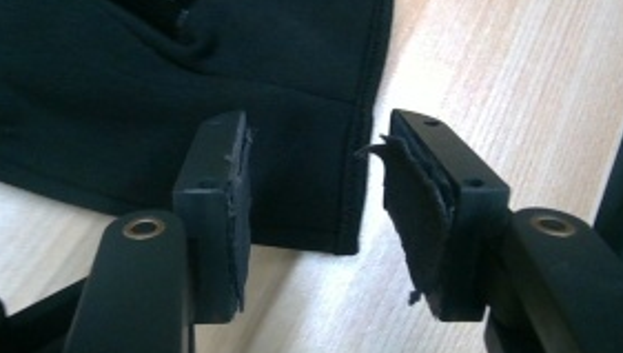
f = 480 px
How far does the spot at pixel (185, 305) lie from the point of view of this shot? Give it in inches. Answer: 2.4 inches
What's the distance from my viewpoint to the spot at pixel (604, 276)? Give it in inches. Answer: 2.6 inches
Please estimate how far the spot at pixel (479, 29) lies from the spot at pixel (271, 300). Give it in inches. Answer: 4.4 inches
does the spot at pixel (260, 311) sit further than 11 inches away from the lens Answer: No
In this picture, how far from the camera is the spot at pixel (479, 29)? Give it in inches. Answer: 6.4 inches
Camera distance of the spot at pixel (198, 318)? Give it in inches. Answer: 3.3 inches
the depth at the spot at pixel (236, 41)? Give it in inches. Answer: 5.2 inches
Could you estimate how far the spot at pixel (271, 300) is from the camera? Give it in inches. Answer: 5.2 inches
